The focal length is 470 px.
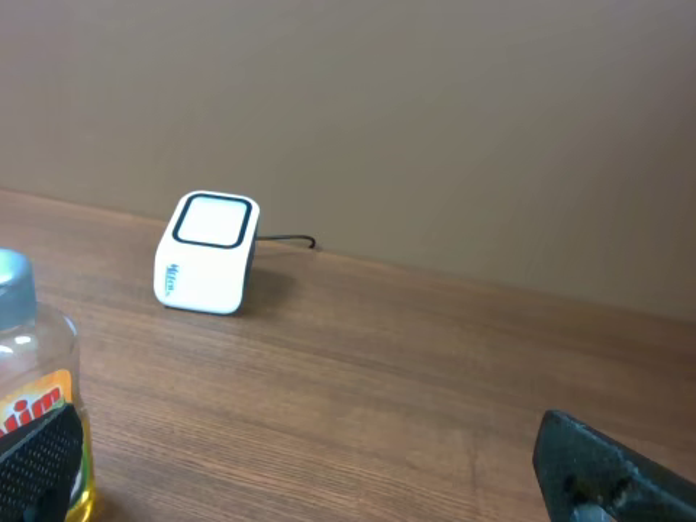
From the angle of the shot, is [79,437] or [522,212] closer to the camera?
[79,437]

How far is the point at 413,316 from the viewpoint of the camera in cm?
52.5

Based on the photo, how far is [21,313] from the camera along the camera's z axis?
0.612 ft

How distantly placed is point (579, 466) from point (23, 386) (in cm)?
21.0

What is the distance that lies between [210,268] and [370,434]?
21.2 cm

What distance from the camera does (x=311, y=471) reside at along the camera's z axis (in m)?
0.314

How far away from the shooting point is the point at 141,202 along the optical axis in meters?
0.653

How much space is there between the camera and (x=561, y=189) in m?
0.573

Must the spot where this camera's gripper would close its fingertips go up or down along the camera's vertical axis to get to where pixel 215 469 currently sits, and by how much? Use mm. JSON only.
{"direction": "down", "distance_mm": 102}

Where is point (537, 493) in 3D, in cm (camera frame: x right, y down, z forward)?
(12.9, 15.9, 33.2)

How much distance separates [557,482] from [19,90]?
765 mm

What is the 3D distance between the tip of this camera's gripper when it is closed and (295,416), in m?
0.278

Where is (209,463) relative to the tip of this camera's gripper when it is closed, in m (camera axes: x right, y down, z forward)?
(-0.084, 0.100, 0.210)

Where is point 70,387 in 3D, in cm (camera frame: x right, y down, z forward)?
(-13.3, 6.1, 21.3)

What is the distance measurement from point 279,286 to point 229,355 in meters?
0.142

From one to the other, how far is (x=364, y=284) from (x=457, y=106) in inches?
9.13

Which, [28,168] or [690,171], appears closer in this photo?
[690,171]

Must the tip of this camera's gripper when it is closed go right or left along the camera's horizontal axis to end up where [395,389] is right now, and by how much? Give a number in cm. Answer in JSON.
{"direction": "right", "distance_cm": 4.8}

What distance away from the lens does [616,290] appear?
0.617m

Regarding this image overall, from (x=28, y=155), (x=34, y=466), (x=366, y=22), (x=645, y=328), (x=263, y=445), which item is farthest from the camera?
(x=28, y=155)

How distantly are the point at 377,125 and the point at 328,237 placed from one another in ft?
0.525

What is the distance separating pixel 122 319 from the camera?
0.430m

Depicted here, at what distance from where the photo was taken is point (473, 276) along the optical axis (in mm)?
634

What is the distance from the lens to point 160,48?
56.2 cm

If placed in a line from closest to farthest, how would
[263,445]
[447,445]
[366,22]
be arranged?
1. [263,445]
2. [447,445]
3. [366,22]

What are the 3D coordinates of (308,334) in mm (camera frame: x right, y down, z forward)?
(-40, 72, 459)

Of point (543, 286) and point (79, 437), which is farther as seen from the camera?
point (543, 286)
